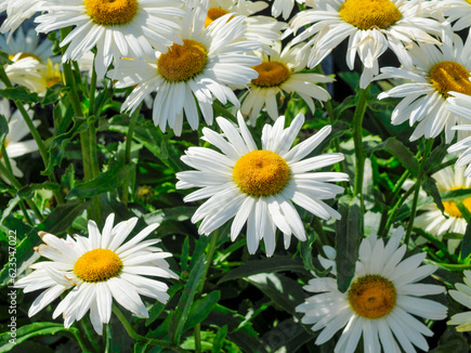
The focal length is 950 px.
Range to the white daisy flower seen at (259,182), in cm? 43.6 cm
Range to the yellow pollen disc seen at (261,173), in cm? 43.8 cm
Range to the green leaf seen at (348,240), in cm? 48.5 cm
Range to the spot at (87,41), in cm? 44.2 cm
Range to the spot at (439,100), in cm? 46.4 cm
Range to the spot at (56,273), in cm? 42.3 cm
